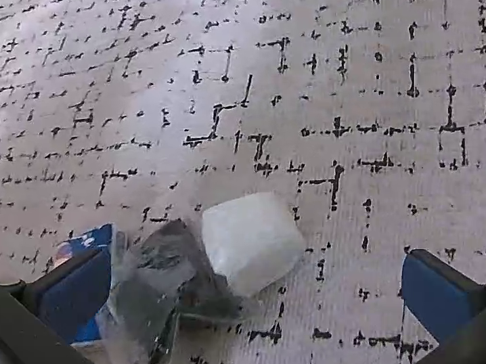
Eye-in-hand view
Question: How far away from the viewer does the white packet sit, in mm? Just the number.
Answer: 220

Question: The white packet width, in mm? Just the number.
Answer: 43

